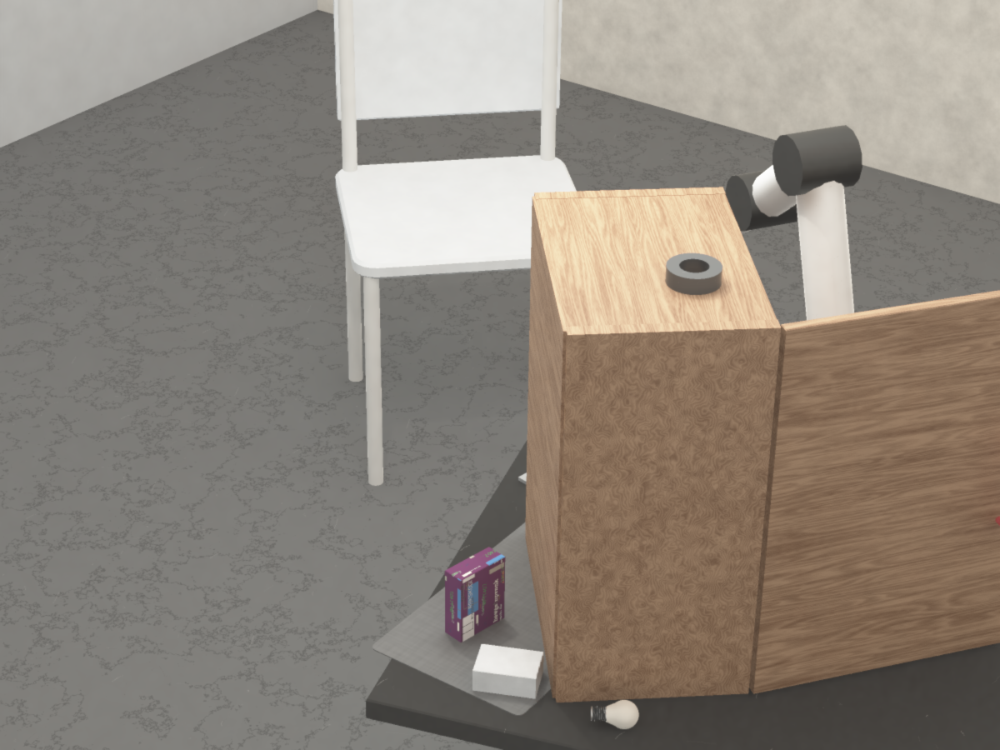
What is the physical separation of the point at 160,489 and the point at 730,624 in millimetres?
1773

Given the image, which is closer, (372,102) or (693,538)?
(693,538)

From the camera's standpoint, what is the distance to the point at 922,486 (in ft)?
7.562

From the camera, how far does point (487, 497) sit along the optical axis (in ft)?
12.658

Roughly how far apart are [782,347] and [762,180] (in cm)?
55.2

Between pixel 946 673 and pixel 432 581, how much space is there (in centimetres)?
136.6

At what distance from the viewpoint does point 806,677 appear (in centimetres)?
239.2

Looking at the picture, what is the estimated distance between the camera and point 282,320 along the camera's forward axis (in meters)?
4.428

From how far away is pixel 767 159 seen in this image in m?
5.154

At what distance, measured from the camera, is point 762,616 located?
2.324 m

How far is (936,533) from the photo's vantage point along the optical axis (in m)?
2.346

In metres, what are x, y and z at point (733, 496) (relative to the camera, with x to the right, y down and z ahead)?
(0.249, 0.129, 2.244)

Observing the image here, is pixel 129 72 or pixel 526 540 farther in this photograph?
pixel 129 72

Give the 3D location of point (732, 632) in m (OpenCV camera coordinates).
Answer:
(0.257, 0.285, 2.337)

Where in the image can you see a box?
[507,671]

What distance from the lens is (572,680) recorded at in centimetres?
235.2

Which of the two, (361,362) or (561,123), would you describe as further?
(561,123)

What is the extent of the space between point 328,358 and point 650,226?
2020 millimetres
